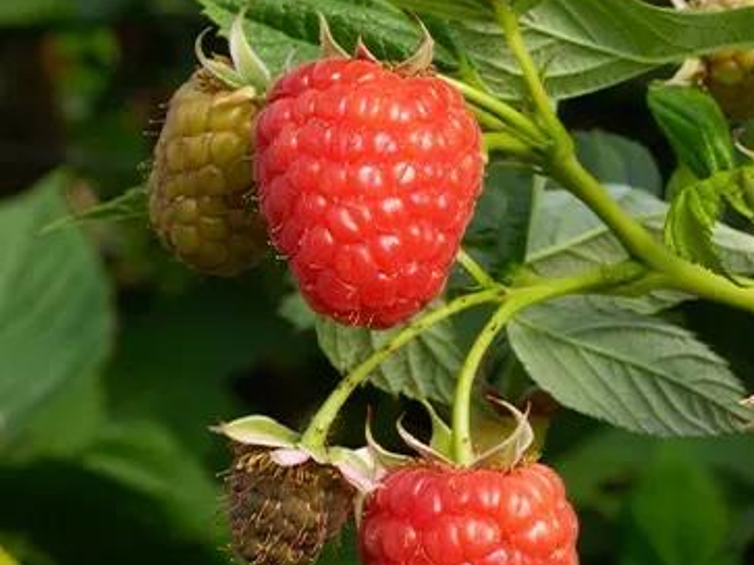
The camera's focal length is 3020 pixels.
Query: If I drew a straight line from the unripe green raspberry at <208, 177> to the green stem at <620, 217>, how long would it be? Roughly is fine. Write numbers in words.
Result: four centimetres
Query: Looking at this picture, how long is the unripe green raspberry at <208, 177>? Roughly is fine. Write numbers in words.
Result: two centimetres
Query: How far off is the green stem at <620, 217> from whoever took this picture? Roughly is fine. Write numbers in words.
Result: twenty-seven centimetres
